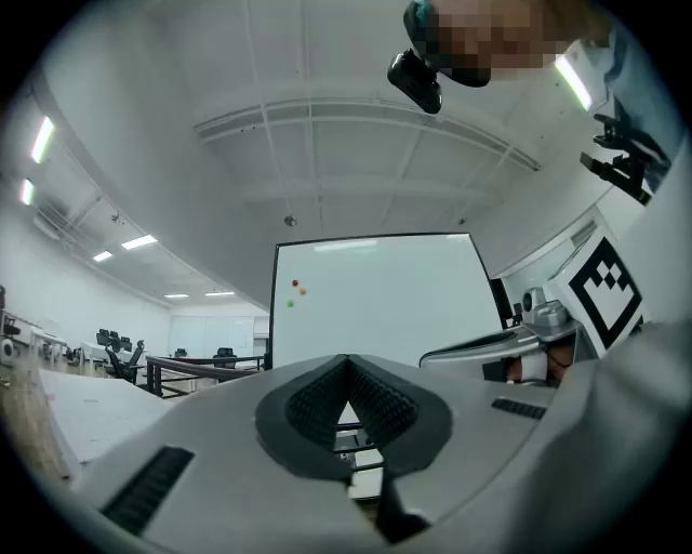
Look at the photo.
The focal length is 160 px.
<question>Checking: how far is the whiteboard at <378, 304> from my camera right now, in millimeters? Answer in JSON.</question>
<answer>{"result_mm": 728}</answer>
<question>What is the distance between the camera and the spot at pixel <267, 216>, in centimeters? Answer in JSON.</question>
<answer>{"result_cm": 287.9}</answer>
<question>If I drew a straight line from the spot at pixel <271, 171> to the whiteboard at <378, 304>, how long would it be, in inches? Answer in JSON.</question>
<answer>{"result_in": 101.7}</answer>
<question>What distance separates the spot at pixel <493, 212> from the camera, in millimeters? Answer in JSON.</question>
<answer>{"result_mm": 3179}</answer>
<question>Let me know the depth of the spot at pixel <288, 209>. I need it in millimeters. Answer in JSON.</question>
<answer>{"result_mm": 2802}</answer>
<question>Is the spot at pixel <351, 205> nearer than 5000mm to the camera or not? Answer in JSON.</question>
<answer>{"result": true}</answer>
